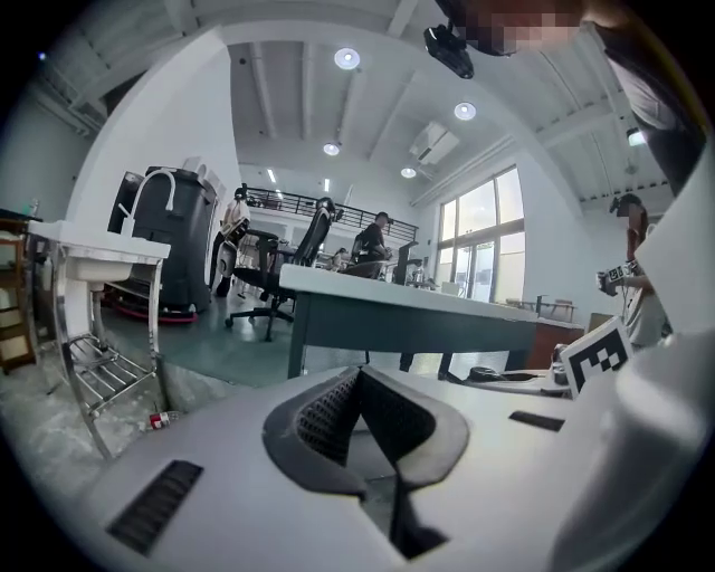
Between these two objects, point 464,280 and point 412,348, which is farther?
point 464,280

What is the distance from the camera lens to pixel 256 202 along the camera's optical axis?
218.50 inches

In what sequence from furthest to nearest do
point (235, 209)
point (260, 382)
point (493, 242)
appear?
point (493, 242) > point (235, 209) > point (260, 382)

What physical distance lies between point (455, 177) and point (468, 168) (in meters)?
0.58

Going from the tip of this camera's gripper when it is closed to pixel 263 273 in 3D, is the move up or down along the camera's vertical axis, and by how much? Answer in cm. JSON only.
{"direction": "up", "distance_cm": 13.2}

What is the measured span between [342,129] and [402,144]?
215.4cm

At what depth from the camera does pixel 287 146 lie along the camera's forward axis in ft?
16.64

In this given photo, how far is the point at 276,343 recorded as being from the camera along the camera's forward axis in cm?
101.7

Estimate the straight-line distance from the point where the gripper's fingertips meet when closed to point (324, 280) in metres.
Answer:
0.14

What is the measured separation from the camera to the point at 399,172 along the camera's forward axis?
603.3 centimetres

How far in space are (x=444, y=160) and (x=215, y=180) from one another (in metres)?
6.73

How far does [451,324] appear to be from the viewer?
0.28m

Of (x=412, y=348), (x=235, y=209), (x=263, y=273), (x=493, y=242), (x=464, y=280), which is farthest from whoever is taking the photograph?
(x=464, y=280)

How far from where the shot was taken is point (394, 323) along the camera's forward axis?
260mm

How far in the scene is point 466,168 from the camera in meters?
4.03

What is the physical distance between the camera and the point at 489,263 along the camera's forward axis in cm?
388.3

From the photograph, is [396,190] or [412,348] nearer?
[412,348]

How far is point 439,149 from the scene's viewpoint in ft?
13.11

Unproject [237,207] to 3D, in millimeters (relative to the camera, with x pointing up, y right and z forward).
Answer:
(961, -1475, 1722)

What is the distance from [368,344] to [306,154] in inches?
292.26

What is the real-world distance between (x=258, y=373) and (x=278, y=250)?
1.25 meters

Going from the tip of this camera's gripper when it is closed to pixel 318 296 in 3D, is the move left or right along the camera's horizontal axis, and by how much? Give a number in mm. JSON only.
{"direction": "left", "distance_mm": 62}

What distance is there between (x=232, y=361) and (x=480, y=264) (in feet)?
18.08

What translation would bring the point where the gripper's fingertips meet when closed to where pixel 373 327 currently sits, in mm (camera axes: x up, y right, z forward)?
(-12, 17, 143)

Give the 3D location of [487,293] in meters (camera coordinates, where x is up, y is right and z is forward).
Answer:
(-0.217, 3.440, 3.826)

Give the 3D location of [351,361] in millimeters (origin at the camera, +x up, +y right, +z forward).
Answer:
(-481, -37, 1009)
